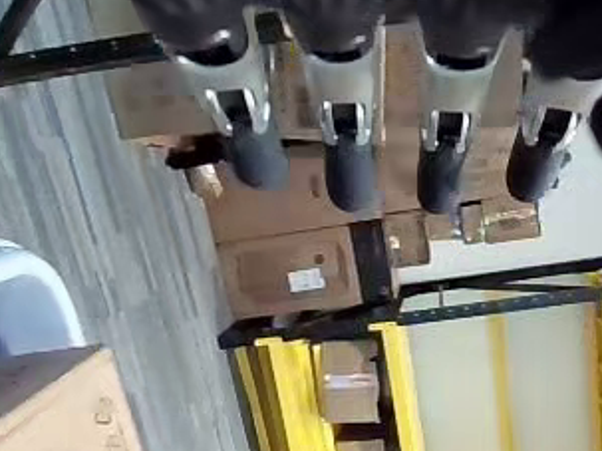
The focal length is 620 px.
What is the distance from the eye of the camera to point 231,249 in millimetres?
1815

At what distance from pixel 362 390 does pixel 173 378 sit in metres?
0.538

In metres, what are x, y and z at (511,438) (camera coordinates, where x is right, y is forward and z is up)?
(0.760, 2.083, -0.767)

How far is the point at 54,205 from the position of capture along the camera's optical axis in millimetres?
1207

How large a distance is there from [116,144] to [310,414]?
870mm

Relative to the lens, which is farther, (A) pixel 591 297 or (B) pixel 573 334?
(B) pixel 573 334

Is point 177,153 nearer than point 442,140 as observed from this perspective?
No

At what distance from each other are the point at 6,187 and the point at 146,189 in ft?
1.459

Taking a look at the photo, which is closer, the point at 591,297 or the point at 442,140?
the point at 442,140

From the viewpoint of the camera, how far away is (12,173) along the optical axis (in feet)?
3.676

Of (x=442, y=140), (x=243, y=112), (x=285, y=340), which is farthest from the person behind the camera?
(x=285, y=340)

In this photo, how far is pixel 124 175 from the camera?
1.460 meters

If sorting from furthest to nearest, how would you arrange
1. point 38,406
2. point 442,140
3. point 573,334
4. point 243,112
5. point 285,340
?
point 573,334 > point 285,340 > point 38,406 > point 442,140 > point 243,112

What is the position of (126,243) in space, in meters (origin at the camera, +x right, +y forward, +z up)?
(-0.370, 1.410, -0.047)

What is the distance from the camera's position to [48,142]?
1.233 m

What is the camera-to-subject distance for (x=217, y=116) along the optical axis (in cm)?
16.1

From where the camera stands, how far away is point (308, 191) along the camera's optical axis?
175.3 cm

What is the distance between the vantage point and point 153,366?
1.405 metres

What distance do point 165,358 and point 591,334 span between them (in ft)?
4.595

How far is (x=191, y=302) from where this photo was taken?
5.323 ft

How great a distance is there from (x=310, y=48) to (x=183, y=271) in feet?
4.996

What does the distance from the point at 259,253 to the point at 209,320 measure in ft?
0.790

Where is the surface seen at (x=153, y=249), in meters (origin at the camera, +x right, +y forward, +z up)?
(-0.337, 1.511, -0.063)
